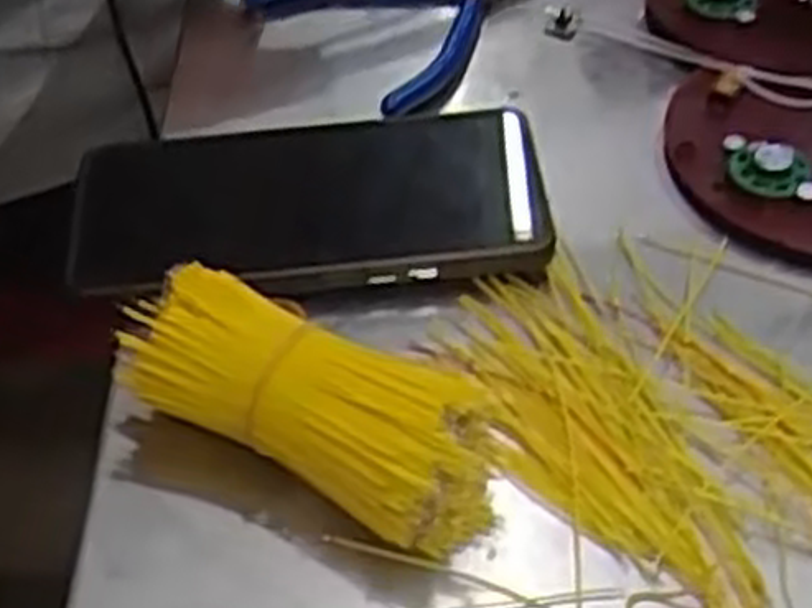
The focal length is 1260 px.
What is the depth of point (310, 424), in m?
0.345
